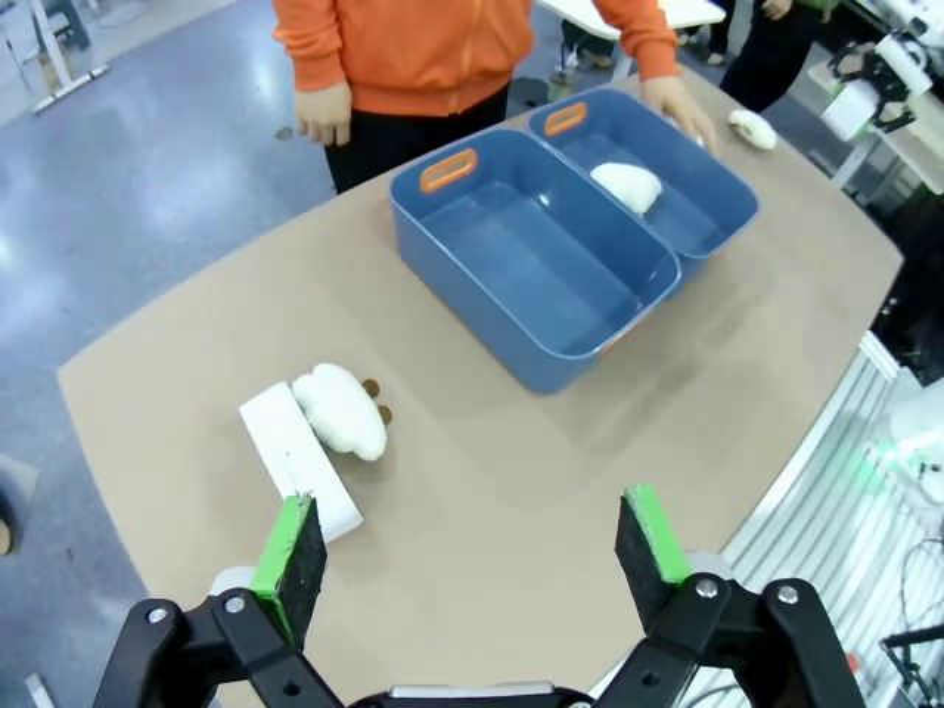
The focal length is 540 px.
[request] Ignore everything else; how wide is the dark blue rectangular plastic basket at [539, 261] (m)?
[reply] 0.289 m.
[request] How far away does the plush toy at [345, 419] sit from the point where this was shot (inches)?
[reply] 17.9 in.
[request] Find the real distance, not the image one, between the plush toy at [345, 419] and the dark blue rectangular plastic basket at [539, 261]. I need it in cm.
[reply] 29.7 cm.
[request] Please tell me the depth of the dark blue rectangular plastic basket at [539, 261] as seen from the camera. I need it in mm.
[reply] 613 mm.
